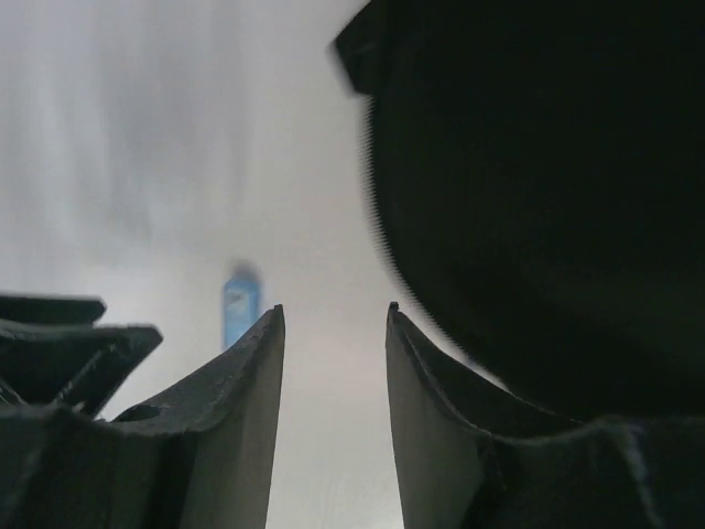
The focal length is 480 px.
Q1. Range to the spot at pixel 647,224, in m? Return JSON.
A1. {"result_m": 0.183}

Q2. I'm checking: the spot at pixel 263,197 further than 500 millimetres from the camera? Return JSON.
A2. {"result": false}

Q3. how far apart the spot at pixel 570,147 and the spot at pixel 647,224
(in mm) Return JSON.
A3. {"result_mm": 41}

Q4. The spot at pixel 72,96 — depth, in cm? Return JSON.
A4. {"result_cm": 37.6}

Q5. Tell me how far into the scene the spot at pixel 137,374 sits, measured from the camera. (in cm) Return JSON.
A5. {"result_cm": 41.1}

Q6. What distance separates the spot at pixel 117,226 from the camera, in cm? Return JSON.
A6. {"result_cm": 38.4}

